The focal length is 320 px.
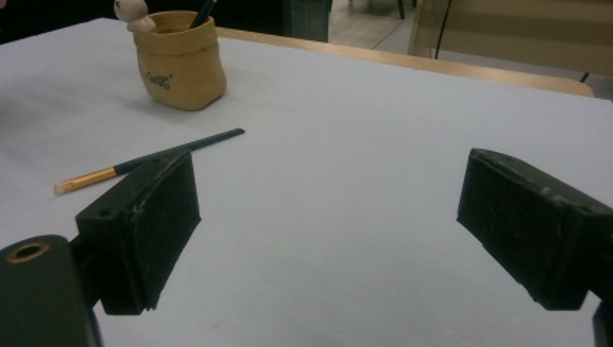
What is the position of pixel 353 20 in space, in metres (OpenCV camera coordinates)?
(0.465, -1.496, 3.074)

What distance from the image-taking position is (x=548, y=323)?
0.494 ft

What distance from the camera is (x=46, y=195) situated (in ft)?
0.754

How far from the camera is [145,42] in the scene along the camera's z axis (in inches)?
11.10

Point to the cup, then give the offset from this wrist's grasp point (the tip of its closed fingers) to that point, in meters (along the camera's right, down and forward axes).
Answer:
(179,61), offset (-0.124, -0.109, 0.174)

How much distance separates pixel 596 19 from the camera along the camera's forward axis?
113.6 centimetres

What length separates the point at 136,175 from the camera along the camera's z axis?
0.266 feet

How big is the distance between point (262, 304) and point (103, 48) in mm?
498

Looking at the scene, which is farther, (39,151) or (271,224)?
(39,151)

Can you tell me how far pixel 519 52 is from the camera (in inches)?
51.40

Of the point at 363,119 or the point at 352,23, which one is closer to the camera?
the point at 363,119

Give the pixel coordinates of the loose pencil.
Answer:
[126,166]

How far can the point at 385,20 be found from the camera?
9.975 ft

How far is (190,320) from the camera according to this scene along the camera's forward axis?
0.157m

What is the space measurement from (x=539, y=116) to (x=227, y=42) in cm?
42.0

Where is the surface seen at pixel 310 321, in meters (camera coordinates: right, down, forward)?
(0.002, 0.073, 0.155)

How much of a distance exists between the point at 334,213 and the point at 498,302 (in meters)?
0.102

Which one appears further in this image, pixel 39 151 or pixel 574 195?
pixel 39 151

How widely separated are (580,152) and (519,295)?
164 millimetres
